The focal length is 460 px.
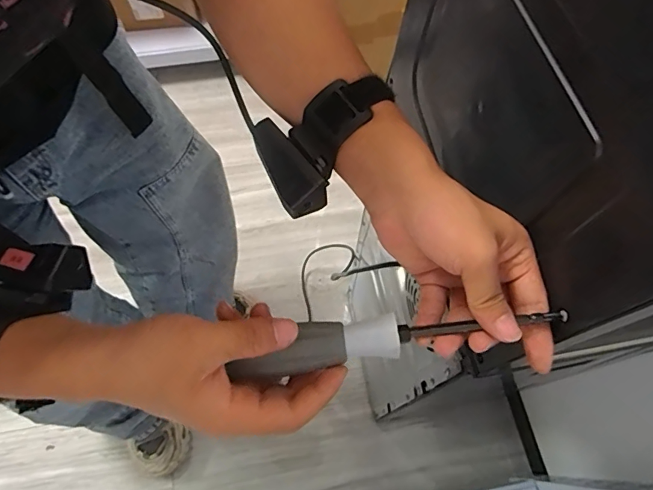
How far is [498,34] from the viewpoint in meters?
0.286

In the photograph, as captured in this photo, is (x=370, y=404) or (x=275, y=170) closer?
(x=275, y=170)

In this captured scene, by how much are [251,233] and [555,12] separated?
1.058 meters

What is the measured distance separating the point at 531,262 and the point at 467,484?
90.5cm

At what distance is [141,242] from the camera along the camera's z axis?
76.6cm

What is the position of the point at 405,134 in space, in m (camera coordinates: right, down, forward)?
(0.049, -0.068, 0.281)

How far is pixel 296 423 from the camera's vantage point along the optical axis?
0.254m

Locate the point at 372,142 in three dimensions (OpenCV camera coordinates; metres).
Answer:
(0.028, -0.064, 0.283)

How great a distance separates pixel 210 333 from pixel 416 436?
0.962 m

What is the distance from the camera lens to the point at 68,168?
50.7cm

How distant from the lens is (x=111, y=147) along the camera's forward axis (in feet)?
1.822

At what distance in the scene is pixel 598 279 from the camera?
261 millimetres

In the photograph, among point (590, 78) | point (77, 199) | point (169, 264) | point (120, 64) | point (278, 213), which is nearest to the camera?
point (590, 78)

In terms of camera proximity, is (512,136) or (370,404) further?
(370,404)

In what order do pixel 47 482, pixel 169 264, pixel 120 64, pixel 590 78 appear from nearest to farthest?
1. pixel 590 78
2. pixel 120 64
3. pixel 169 264
4. pixel 47 482

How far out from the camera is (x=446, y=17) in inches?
13.49

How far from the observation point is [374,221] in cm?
29.7

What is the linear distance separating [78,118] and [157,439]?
28.44 inches

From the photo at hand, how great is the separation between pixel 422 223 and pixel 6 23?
0.259 meters

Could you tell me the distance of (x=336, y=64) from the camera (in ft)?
0.967

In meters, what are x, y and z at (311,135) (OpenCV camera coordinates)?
(-0.010, -0.074, 0.308)

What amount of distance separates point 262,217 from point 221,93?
456 millimetres

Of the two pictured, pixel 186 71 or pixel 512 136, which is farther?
pixel 186 71
